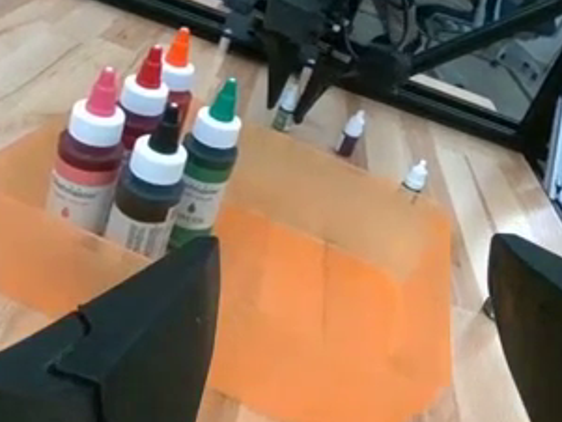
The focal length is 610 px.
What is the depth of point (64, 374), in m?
0.060
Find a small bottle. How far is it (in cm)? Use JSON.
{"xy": [148, 191], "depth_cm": 32.0}
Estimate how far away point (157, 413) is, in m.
0.075
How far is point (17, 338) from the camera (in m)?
0.315
